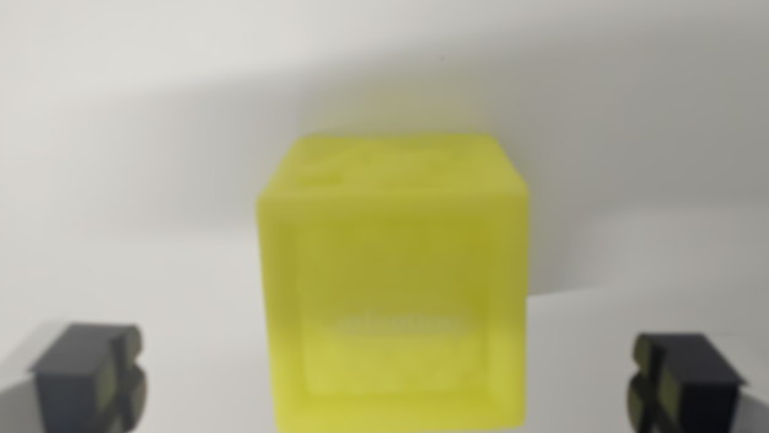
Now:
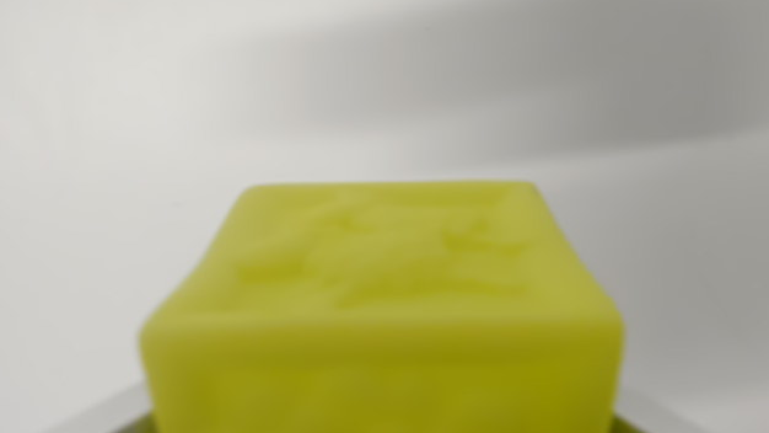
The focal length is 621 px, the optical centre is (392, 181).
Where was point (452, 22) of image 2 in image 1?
[483, 52]
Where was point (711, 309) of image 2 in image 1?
out of view
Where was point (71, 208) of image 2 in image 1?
out of view
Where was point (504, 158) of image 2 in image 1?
[558, 256]
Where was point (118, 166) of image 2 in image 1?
out of view
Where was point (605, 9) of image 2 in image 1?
[724, 33]
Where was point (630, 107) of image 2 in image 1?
[756, 184]
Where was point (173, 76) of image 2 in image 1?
[49, 132]
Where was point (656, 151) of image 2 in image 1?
out of view
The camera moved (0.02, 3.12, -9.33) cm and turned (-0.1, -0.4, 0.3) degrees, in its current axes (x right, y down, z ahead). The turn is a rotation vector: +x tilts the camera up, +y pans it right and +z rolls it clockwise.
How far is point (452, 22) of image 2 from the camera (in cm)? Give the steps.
In image 1: (483, 52)
Lens distortion: small
With the camera's turn undone = (483, 52) rotated by (0.1, 0.4, -0.3) degrees = (487, 50)
Shift in x = 487 − 452 = 35 px
Pixels from centre = 487 − 392 = 95 px
Depth = (focal length × move right − pixels from centre × move ahead) / shift = (621 × 0.02 − 95 × (-9.33)) / 35 = (12.42 − (-886.35)) / 35 = 898.77 / 35 = 25.7 cm
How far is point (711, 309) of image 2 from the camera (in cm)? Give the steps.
In image 1: out of view, so can't triangulate
Depth by eye ≈ 28.7 cm
